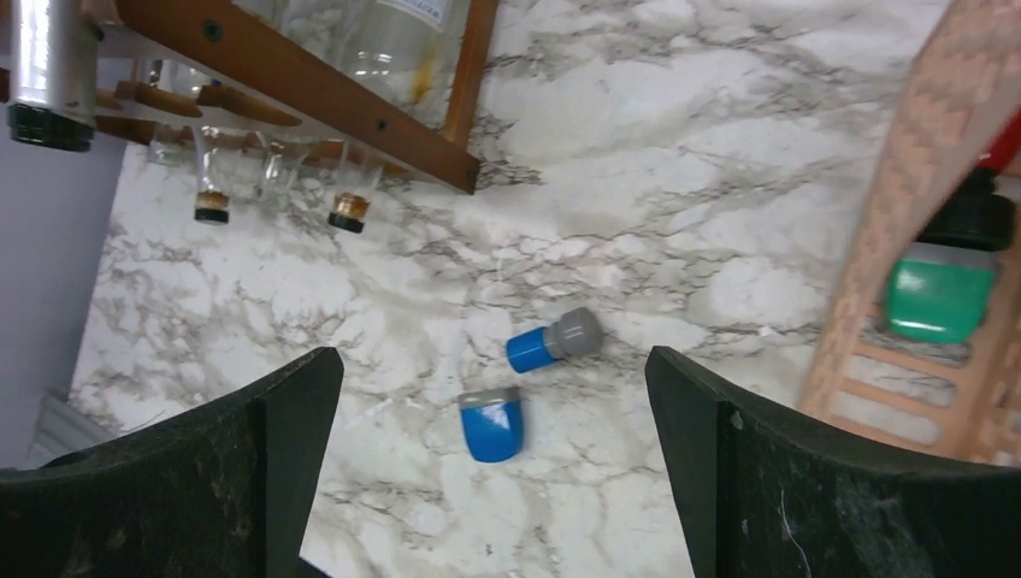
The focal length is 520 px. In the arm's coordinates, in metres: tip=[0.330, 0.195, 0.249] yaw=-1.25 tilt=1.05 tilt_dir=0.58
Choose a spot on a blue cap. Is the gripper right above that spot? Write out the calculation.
Blue cap: at (491, 425)
Going straight down, the gripper lands at: (649, 356)
Gap right in the picture ≈ -0.111 m
Gap up in the picture ≈ -0.049 m
Picture right, in the arm's axes = (cos(yaw), sin(yaw)) = (cos(-1.25), sin(-1.25)) = (0.315, -0.949)
Picture up, in the arm's axes = (-sin(yaw), cos(yaw)) = (0.949, 0.315)
Move = gap right · picture right + gap up · picture up = -0.111 · (0.315, -0.949) + (-0.049) · (0.949, 0.315) = (-0.081, 0.090) m
Target = tip + move = (0.330, 0.195) + (-0.081, 0.090) = (0.249, 0.285) m
Distance to move = √((-0.081)² + 0.090²) = 0.121 m
Lined up (within 0.02 m)? 0.121 ≥ 0.02, so no
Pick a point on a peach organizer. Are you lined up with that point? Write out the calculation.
Peach organizer: at (951, 108)
Going straight down, the gripper lands at: (649, 356)
Gap right in the picture ≈ 0.140 m
Gap up in the picture ≈ 0.091 m
Picture right, in the arm's axes = (cos(yaw), sin(yaw)) = (cos(-1.25), sin(-1.25)) = (0.315, -0.949)
Picture up, in the arm's axes = (-sin(yaw), cos(yaw)) = (0.949, 0.315)
Move = gap right · picture right + gap up · picture up = 0.140 · (0.315, -0.949) + 0.091 · (0.949, 0.315) = (0.130, -0.104) m
Target = tip + move = (0.330, 0.195) + (0.130, -0.104) = (0.460, 0.091) m
Distance to move = √(0.130² + (-0.104)²) = 0.166 m
Lined up (within 0.02 m)? 0.166 ≥ 0.02, so no
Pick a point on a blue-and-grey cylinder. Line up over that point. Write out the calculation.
Blue-and-grey cylinder: at (553, 341)
Going straight down, the gripper lands at: (649, 356)
Gap right in the picture ≈ -0.060 m
Gap up in the picture ≈ 0.010 m
Picture right, in the arm's axes = (cos(yaw), sin(yaw)) = (cos(-1.25), sin(-1.25)) = (0.315, -0.949)
Picture up, in the arm's axes = (-sin(yaw), cos(yaw)) = (0.949, 0.315)
Move = gap right · picture right + gap up · picture up = -0.060 · (0.315, -0.949) + 0.010 · (0.949, 0.315) = (-0.009, 0.060) m
Target = tip + move = (0.330, 0.195) + (-0.009, 0.060) = (0.321, 0.255) m
Distance to move = √((-0.009)² + 0.060²) = 0.061 m
Lined up before the move (within 0.02 m)? 0.061 ≥ 0.02, so no
